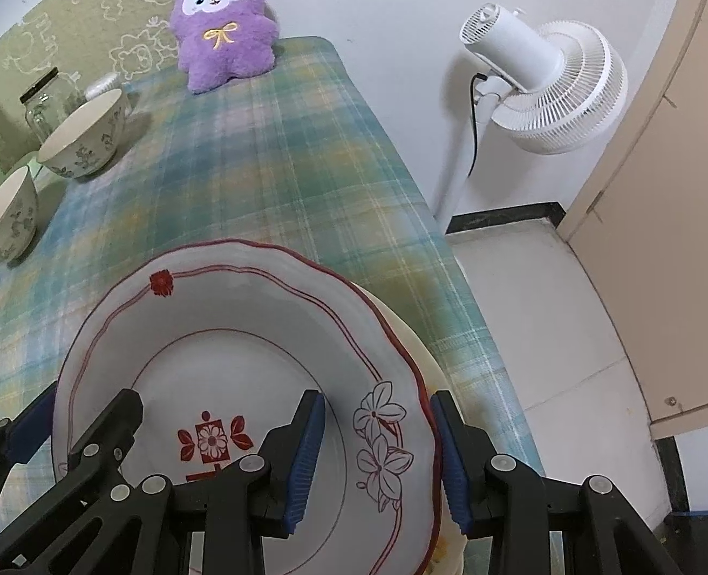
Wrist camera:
distance between the surface at <487, 272> and the surface at <540, 369> (cm)	36.0
lens-to-surface at <414, 413> distance (cm)	9.6
deeper object, the surface at <487, 272> vs the surface at <166, 214>	surface at <487, 272>
the surface at <124, 348> camera depth (cm)	12.7
